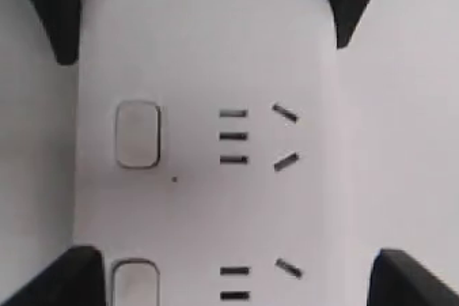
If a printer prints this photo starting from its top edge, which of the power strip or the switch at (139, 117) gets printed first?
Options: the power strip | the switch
the switch

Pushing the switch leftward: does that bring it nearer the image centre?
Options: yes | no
no

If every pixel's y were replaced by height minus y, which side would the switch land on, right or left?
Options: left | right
left

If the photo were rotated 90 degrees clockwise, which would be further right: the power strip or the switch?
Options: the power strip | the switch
the switch

